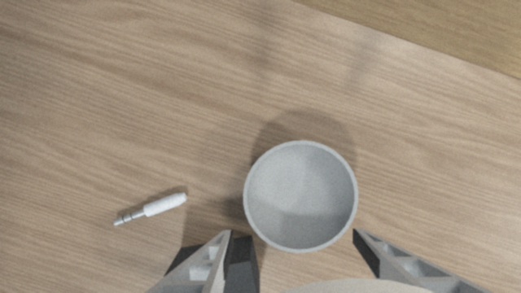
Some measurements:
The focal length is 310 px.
Which one is closer to the fingertips here, the spot at pixel <188, 212> or the bowl at pixel <300, 196>?
the bowl at pixel <300, 196>
Tell me the sideways distance I'd have to cover to line up with the plug at pixel <153, 208>. Say it as you would aloud.
eleven centimetres to the left
The spot at pixel <386, 68> - up or down from the gripper's centerline in the wrist image?
up
